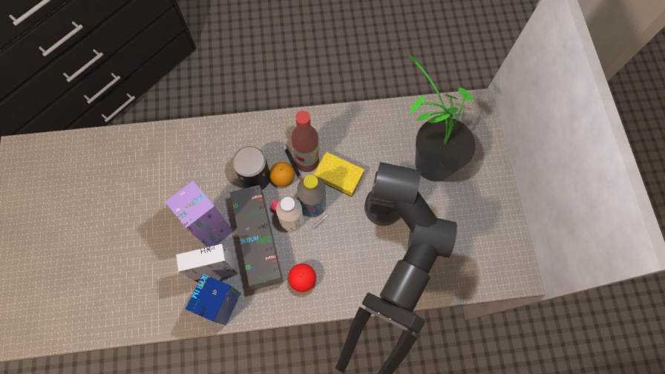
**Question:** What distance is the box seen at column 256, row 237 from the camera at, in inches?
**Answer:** 41.1 inches

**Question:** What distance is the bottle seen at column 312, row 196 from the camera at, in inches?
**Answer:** 39.8 inches

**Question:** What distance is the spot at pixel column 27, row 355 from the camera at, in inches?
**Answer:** 40.1 inches

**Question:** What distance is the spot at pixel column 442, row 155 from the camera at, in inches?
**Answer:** 41.6 inches

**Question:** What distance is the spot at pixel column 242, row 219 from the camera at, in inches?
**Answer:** 41.6 inches

